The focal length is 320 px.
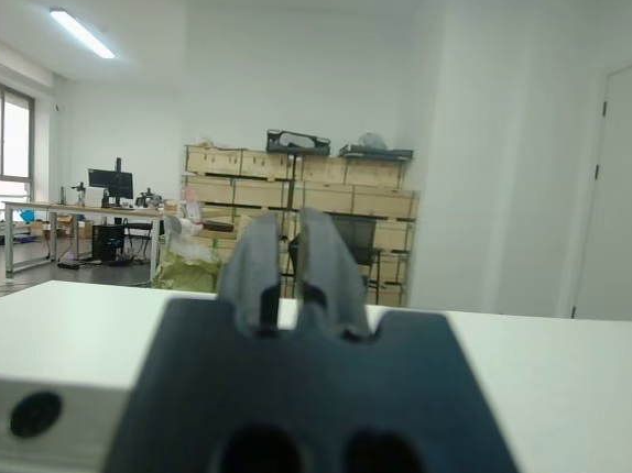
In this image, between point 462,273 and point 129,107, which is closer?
point 462,273

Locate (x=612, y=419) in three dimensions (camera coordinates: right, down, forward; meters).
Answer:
(0.315, 0.195, 0.352)

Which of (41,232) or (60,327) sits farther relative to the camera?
(41,232)

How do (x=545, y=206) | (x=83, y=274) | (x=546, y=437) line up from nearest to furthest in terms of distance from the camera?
(x=546, y=437) < (x=545, y=206) < (x=83, y=274)

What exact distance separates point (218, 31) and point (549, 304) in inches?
132.24

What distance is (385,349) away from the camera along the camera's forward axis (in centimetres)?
5.9

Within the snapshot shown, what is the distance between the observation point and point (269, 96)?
9.475 feet

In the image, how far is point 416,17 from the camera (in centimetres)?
277.4

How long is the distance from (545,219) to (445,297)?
82.0 centimetres

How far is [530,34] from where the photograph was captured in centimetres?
222.9

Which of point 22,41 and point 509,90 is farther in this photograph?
point 22,41

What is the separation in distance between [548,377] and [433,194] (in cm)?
204.8

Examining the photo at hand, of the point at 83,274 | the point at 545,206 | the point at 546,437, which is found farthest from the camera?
the point at 83,274

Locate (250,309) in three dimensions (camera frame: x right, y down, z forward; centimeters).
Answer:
(-1.5, 1.6, 7.1)

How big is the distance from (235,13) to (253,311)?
343.9cm

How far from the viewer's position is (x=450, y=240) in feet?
7.889

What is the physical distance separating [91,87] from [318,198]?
4.180 metres

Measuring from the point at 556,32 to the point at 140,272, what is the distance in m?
4.125

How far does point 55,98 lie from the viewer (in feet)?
14.451

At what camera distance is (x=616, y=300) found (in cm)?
189.6

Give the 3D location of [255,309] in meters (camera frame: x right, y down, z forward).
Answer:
(-0.013, 0.016, 0.072)

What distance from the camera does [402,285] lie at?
2.605 metres

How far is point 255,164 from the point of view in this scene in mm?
2686
